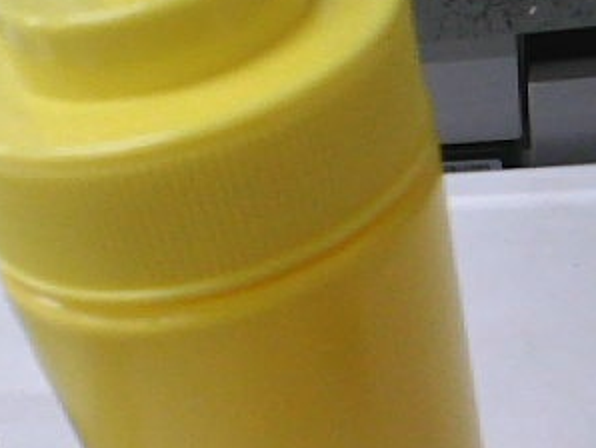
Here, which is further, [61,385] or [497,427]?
[497,427]

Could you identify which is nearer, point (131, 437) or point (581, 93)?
point (131, 437)

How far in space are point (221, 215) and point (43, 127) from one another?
2.2cm

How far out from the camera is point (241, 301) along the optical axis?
0.111 meters

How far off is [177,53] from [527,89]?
0.954ft

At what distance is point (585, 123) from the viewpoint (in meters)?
0.376

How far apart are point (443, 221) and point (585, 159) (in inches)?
10.50

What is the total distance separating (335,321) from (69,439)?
0.210 m

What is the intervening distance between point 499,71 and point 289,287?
278mm

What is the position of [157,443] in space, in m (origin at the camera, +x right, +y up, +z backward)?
(-0.018, -0.028, -0.125)

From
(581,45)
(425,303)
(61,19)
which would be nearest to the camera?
(61,19)

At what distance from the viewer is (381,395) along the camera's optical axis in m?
0.127

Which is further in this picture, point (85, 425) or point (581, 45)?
point (581, 45)

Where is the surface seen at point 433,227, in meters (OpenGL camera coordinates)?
(0.017, 0.000, -0.128)

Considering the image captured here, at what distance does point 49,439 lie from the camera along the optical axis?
0.307 meters

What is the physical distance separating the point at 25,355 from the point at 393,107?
10.32 inches

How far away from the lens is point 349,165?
11.0cm

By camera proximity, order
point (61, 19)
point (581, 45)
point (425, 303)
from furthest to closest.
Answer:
point (581, 45)
point (425, 303)
point (61, 19)

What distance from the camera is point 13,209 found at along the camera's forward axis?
10.9 centimetres

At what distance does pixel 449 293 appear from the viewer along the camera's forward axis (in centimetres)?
13.6

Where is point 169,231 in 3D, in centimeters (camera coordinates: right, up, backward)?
(-1.4, -0.1, -10.6)

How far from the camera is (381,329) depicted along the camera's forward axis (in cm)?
12.2

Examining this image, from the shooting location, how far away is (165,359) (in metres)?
0.115
